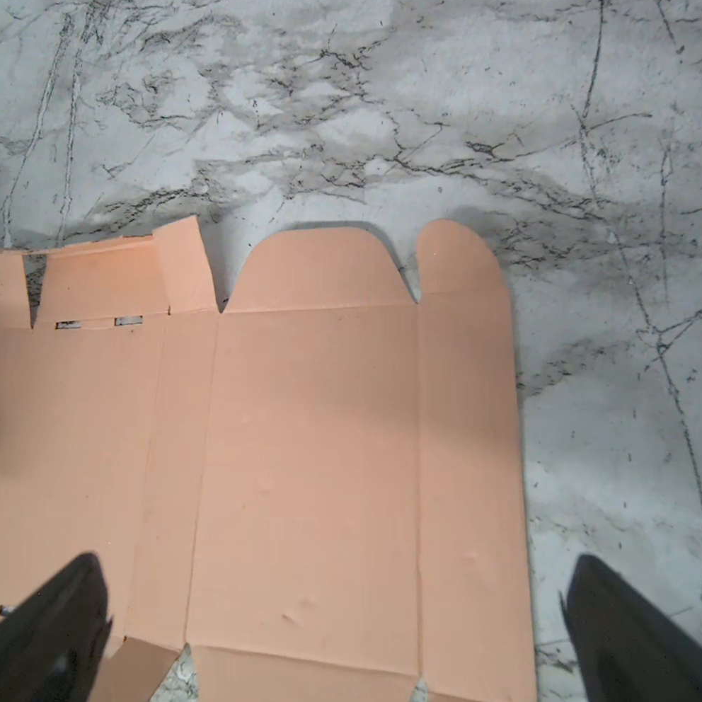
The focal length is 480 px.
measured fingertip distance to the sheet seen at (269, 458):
5.2 inches
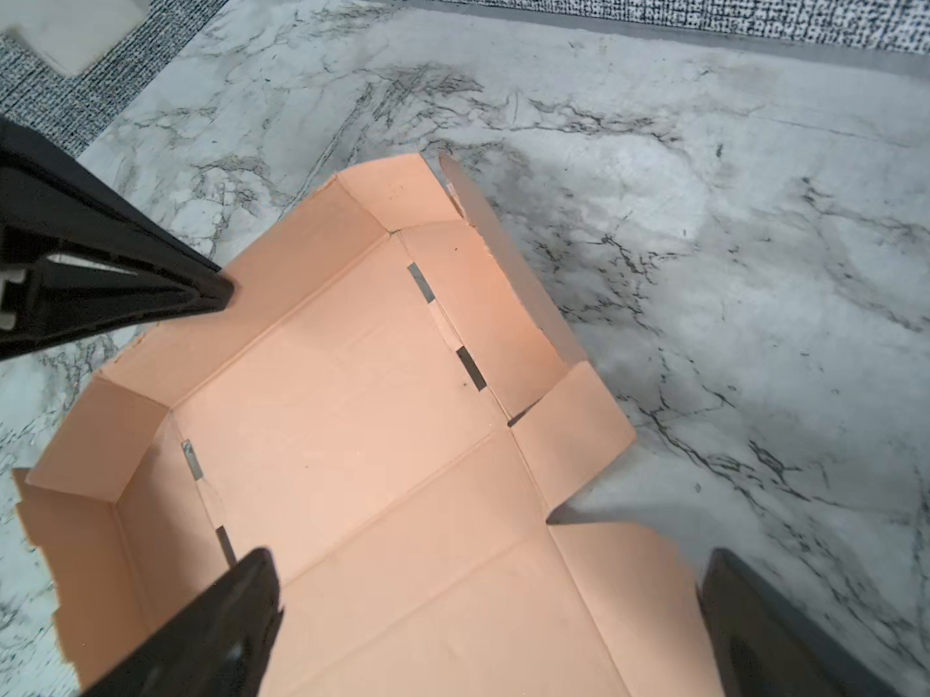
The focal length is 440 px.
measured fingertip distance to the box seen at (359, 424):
5.5 inches
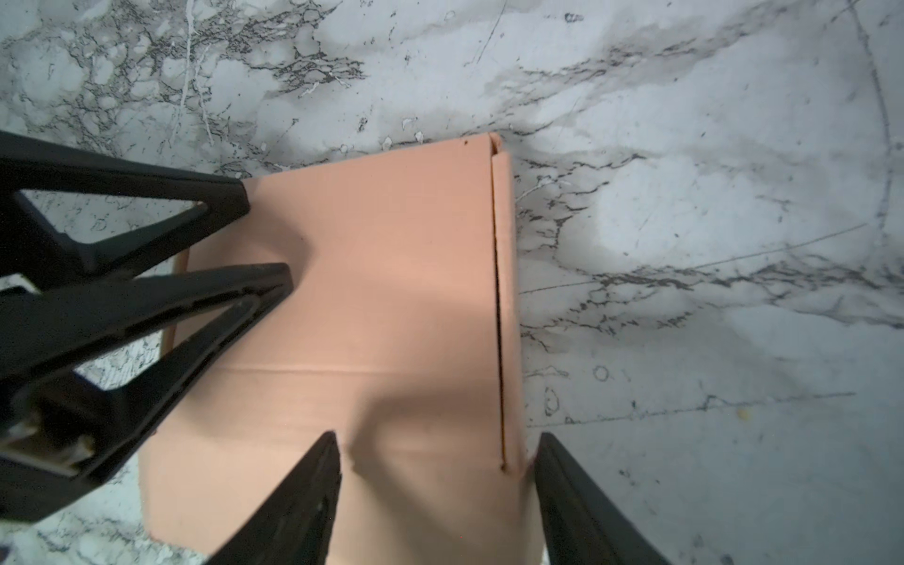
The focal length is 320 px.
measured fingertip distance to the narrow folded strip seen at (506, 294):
1.9 inches
